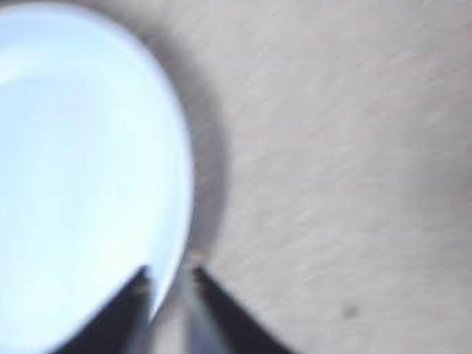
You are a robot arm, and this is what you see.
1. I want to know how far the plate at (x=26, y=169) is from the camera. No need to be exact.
13 inches
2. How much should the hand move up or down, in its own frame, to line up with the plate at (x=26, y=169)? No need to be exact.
down by 2 inches
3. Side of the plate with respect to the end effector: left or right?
left
